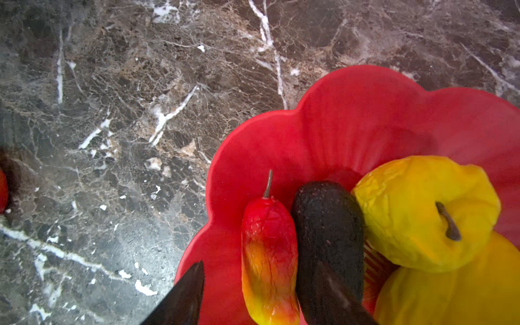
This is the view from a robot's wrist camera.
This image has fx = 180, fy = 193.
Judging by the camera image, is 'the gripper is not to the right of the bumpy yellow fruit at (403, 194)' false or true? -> true
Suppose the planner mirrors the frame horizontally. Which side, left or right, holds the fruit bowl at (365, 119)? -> left
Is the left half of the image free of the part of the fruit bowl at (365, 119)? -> yes
